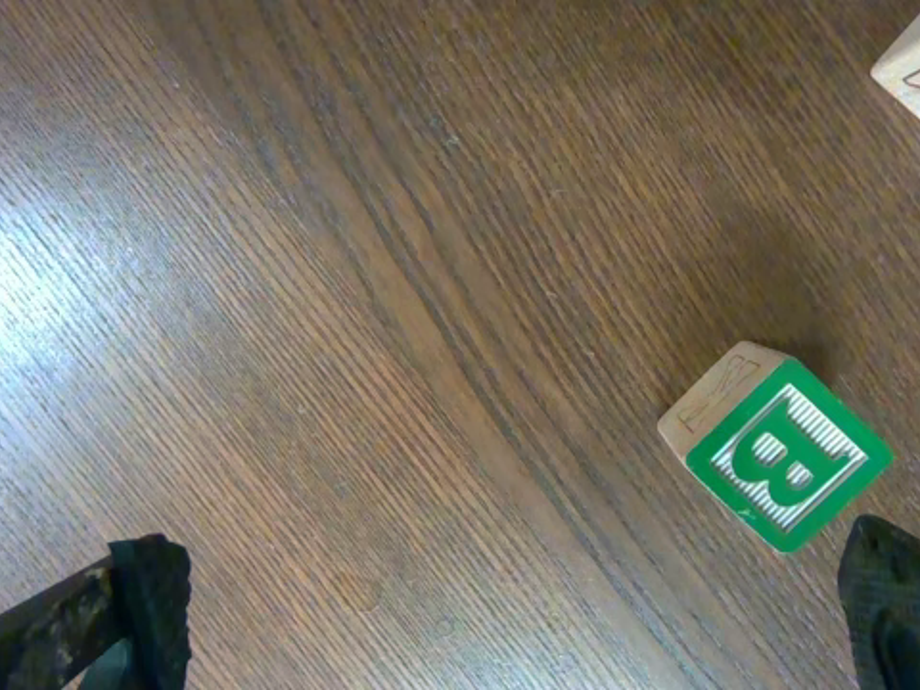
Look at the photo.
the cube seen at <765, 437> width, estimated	3.9 cm
